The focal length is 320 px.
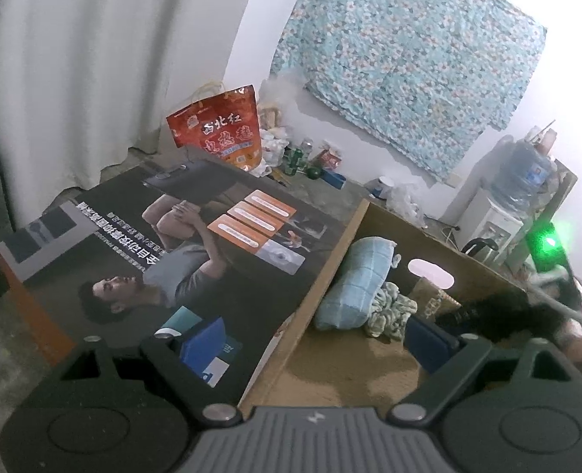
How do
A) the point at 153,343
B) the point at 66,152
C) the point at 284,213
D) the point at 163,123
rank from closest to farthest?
the point at 153,343, the point at 284,213, the point at 66,152, the point at 163,123

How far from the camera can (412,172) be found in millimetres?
1822

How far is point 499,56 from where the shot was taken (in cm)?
129.7

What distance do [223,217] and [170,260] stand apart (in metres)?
0.152

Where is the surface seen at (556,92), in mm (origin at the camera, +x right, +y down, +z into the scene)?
(1540, -866, 1252)

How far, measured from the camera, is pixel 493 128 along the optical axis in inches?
60.21

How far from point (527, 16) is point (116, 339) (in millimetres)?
2186

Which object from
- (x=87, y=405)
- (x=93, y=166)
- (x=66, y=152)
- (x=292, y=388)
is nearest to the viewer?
(x=87, y=405)

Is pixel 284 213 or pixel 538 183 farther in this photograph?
pixel 538 183

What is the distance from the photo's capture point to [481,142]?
1594 millimetres

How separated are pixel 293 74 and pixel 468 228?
136.8cm

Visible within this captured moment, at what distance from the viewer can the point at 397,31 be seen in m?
1.421

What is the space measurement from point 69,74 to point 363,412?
1.194 m

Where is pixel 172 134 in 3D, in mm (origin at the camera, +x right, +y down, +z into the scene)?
(-498, -422, 1230)

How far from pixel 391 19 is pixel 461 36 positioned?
398 mm

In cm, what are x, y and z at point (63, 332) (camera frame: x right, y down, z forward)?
(-27.9, 11.4, 30.5)

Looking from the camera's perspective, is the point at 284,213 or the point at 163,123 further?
the point at 163,123

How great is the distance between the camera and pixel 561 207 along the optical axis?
1537 mm

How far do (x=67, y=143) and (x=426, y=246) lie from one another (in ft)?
3.968

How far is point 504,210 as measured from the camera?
1.513 metres

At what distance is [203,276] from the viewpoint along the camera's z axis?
0.457m

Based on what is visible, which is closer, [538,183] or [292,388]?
[292,388]

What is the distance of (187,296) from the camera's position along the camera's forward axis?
0.418m
